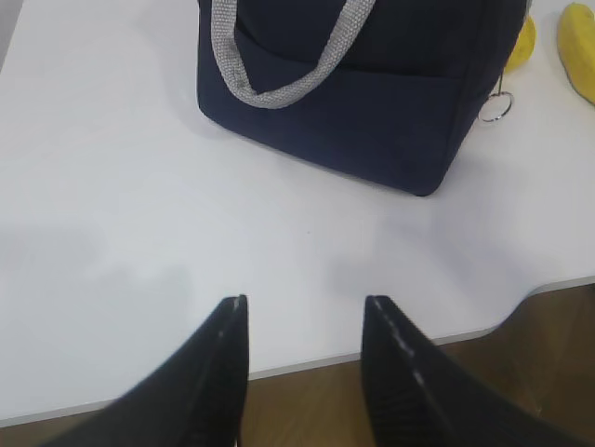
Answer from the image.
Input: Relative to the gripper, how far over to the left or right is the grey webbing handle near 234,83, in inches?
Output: 1.7 in left.
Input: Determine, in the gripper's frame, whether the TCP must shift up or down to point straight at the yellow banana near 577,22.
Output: Up.
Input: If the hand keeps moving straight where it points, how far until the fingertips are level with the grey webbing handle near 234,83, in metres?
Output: ~0.195 m.
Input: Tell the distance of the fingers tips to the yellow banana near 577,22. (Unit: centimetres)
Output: ~44.9 cm.
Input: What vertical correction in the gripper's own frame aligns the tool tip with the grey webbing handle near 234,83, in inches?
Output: 1.8 in up.
